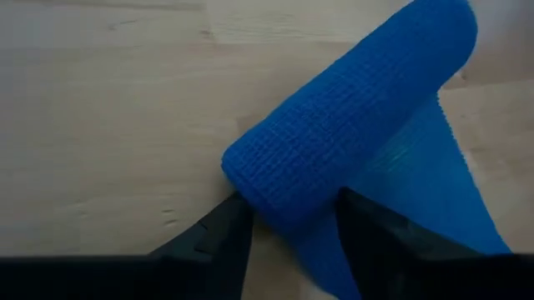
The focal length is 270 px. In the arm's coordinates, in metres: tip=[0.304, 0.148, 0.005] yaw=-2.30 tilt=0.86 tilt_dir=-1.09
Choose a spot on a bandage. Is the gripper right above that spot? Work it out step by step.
Bandage: at (350, 132)
Spot straight below the gripper: (293, 199)
Gap right in the picture ≈ 0.009 m
Gap up in the picture ≈ 0.017 m
Picture right, in the arm's axes = (cos(yaw), sin(yaw)) = (cos(-2.30), sin(-2.30)) = (-0.666, -0.746)
Picture up, in the arm's axes = (-sin(yaw), cos(yaw)) = (0.746, -0.666)
Move = gap right * picture right + gap up * picture up = 0.009 * (-0.666, -0.746) + 0.017 * (0.746, -0.666) = (0.007, -0.018) m
New position = tip + move = (0.304, 0.148) + (0.007, -0.018) = (0.311, 0.130) m
Distance to move = sqrt(0.007^2 + (-0.018)^2) = 0.019 m
Lined up (within 0.02 m)? 0.019 < 0.02, so yes
